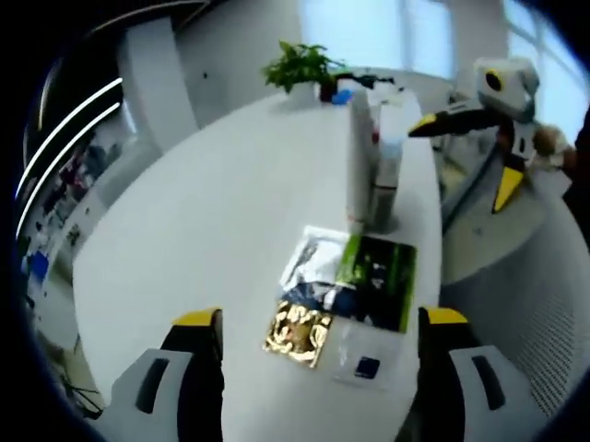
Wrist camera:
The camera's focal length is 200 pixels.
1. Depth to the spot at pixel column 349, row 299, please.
8.2 in
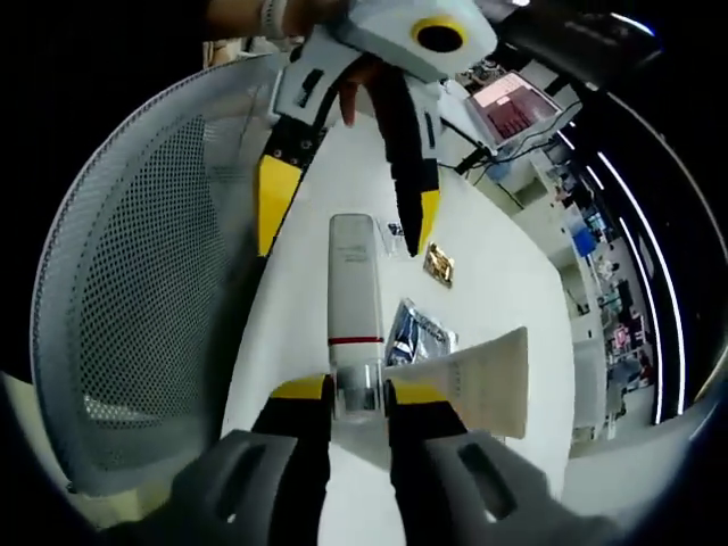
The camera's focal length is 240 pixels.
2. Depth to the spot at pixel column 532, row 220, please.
91.2 in
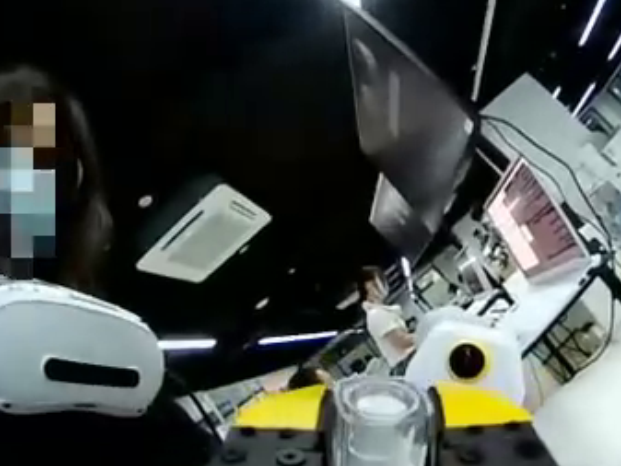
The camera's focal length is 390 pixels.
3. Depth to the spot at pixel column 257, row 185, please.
116.7 in
